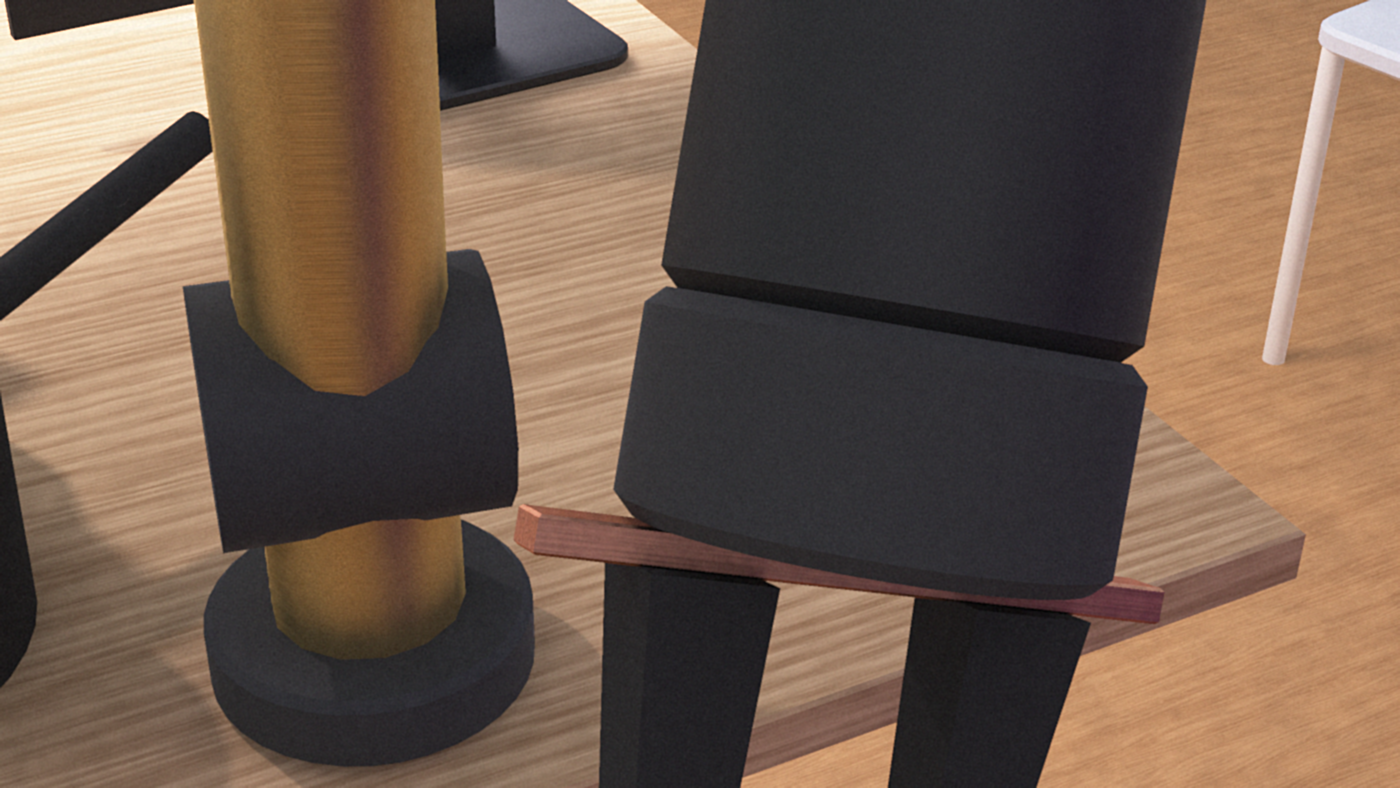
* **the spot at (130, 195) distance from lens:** 94.5 cm
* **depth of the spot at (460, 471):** 76.6 cm
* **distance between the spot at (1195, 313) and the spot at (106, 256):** 185.8 cm
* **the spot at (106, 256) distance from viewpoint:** 115.6 cm
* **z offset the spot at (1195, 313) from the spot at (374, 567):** 193.2 cm
